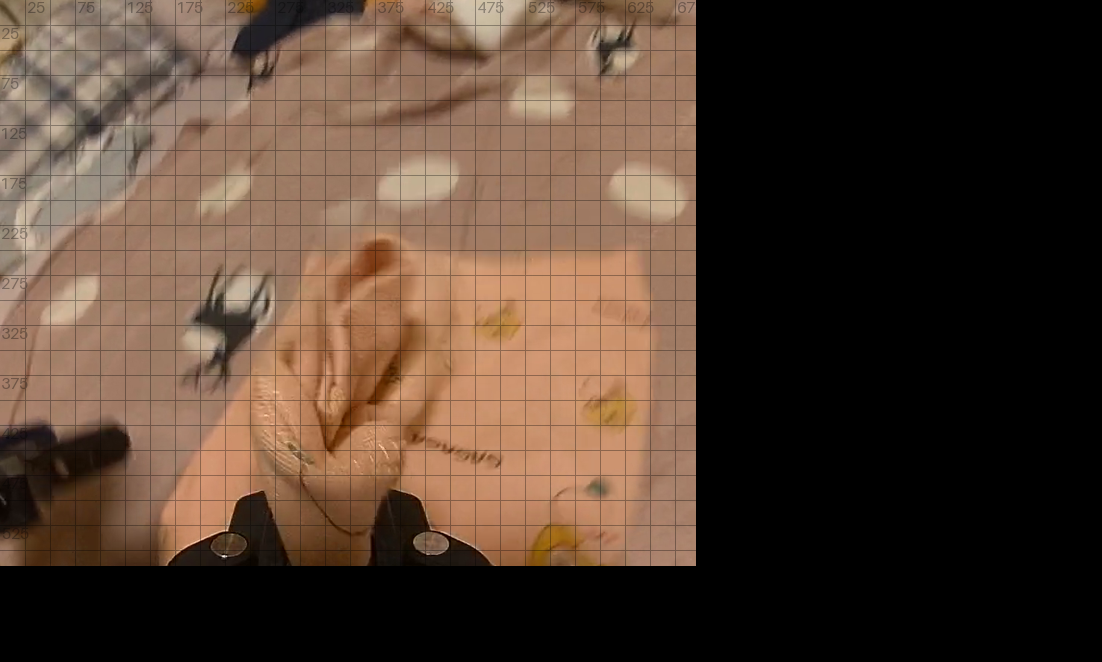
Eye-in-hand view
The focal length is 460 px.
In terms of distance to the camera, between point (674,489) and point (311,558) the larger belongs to point (674,489).
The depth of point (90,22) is 72.3 cm.
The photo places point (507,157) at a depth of 37.1 cm.
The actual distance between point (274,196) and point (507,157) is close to 20.7 cm.
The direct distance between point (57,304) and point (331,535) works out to 42.3 cm.
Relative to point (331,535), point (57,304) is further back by 31.6 cm.
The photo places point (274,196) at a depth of 40.7 cm.
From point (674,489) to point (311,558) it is 17.8 cm.
